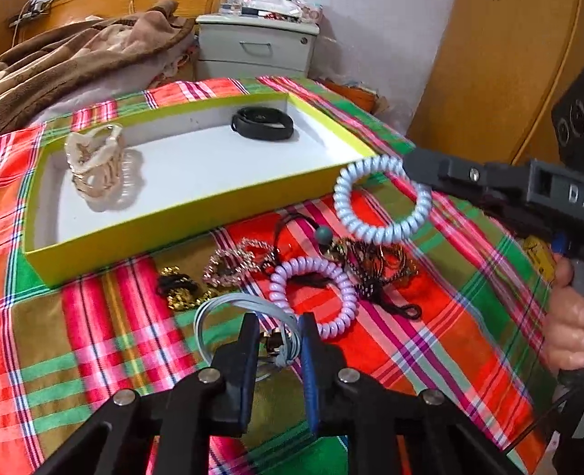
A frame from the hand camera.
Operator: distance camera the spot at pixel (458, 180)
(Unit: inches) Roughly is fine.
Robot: 5 inches.
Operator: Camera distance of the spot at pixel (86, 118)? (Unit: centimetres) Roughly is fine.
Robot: 27 centimetres.
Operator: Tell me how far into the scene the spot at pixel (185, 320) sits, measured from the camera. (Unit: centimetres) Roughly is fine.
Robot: 14 centimetres.
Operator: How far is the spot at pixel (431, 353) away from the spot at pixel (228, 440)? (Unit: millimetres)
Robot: 132 millimetres.
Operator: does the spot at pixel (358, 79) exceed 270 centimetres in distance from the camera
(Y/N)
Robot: N.
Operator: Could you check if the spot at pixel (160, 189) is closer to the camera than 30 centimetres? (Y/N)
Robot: Y.
